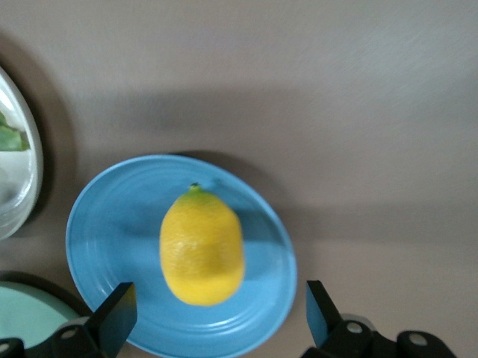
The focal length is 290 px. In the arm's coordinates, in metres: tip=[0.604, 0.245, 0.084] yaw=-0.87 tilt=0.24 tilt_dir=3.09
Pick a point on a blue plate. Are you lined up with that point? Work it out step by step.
Blue plate: pixel (261, 224)
Where the gripper would land: (236, 244)
Offset right in the picture ≈ 0.016 m
Offset up in the picture ≈ 0.003 m
Picture right, in the arm's axes = (cos(yaw), sin(yaw)) = (cos(-0.87), sin(-0.87)) = (0.645, -0.764)
Picture up, in the arm's axes = (-sin(yaw), cos(yaw)) = (0.764, 0.645)
Move = offset right × picture right + offset up × picture up = 0.016 × (0.645, -0.764) + 0.003 × (0.764, 0.645) = (0.013, -0.010) m
Target = tip + move = (0.604, 0.245) + (0.013, -0.010) = (0.617, 0.235) m
Length of the move = √(0.013² + (-0.010)²) = 0.016 m
Lined up (within 0.02 m)? 0.016 < 0.02, so yes
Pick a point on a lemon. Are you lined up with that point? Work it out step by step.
Lemon: pixel (202, 247)
Where the gripper would land: (236, 244)
Offset right in the picture ≈ -0.021 m
Offset up in the picture ≈ 0.003 m
Picture right, in the arm's axes = (cos(yaw), sin(yaw)) = (cos(-0.87), sin(-0.87)) = (0.645, -0.764)
Picture up, in the arm's axes = (-sin(yaw), cos(yaw)) = (0.764, 0.645)
Move = offset right × picture right + offset up × picture up = -0.021 × (0.645, -0.764) + 0.003 × (0.764, 0.645) = (-0.011, 0.018) m
Target = tip + move = (0.604, 0.245) + (-0.011, 0.018) = (0.593, 0.263) m
Length of the move = √((-0.011)² + 0.018²) = 0.021 m
Lined up (within 0.02 m)? 0.021 ≥ 0.02, so no
